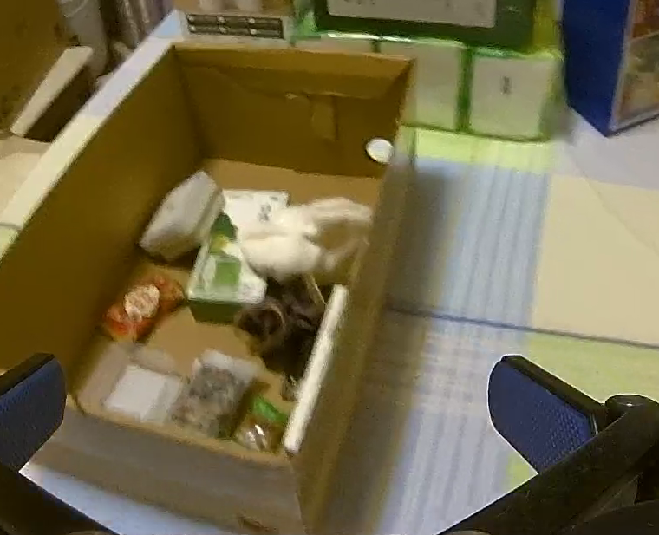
Who is nearer to the camera, the surface at <449, 318> or the surface at <606, 524>?
the surface at <606, 524>
So how far away from us is the surface at <167, 159> in this picture?
about 550 millimetres
depth from camera for the surface at <594, 142>
about 589 millimetres
1000 millimetres: is the surface at <340, 253> farther than that from the camera? Yes or no?
no
What's the z-distance of the surface at <466, 139> from the camera?
about 607 millimetres
How much distance separates the camera from the surface at <242, 275>?
about 470 millimetres
Can you measure the surface at <167, 159> to the surface at <449, 318>?
about 275 millimetres
